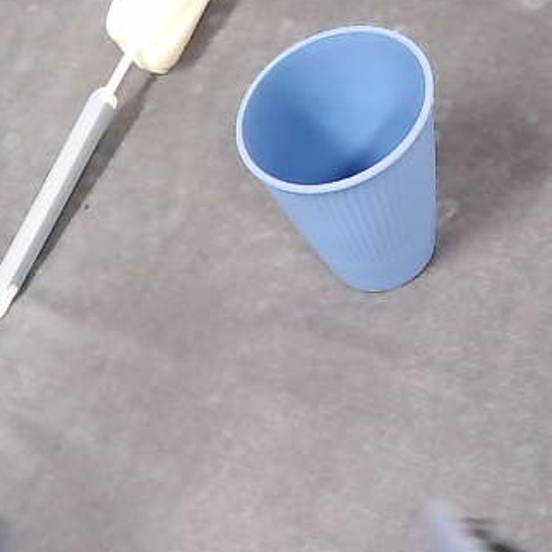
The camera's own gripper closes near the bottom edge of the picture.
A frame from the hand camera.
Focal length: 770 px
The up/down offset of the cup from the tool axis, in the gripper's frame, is 6 centimeters up.
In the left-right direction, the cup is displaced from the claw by 6 centimeters to the right.
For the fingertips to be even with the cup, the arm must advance 27 centimeters.
